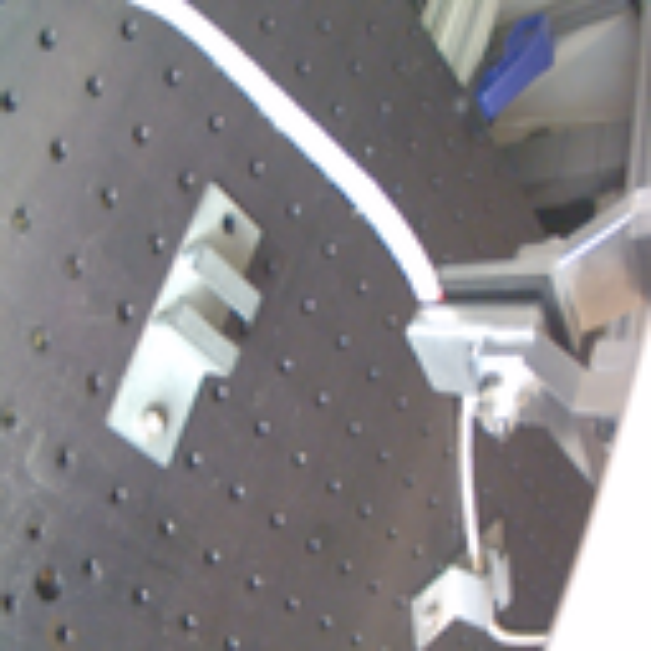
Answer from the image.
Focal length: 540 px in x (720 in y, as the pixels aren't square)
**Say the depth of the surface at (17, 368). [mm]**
About 182 mm

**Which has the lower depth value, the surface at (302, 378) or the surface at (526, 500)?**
The surface at (302, 378)

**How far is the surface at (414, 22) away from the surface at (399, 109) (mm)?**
About 48 mm

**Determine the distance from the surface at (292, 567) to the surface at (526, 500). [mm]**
About 210 mm

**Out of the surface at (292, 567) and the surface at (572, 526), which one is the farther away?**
The surface at (572, 526)

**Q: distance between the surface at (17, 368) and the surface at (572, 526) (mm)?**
About 432 mm

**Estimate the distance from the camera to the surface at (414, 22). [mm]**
About 309 mm

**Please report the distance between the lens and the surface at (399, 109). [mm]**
About 300 mm

